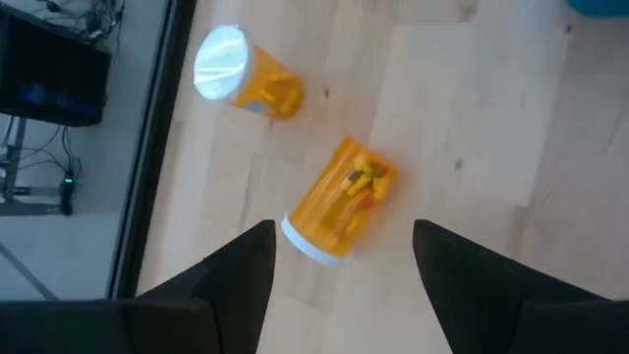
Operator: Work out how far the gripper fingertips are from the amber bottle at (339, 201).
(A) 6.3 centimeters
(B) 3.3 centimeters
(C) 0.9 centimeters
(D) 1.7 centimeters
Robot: (A) 6.3 centimeters
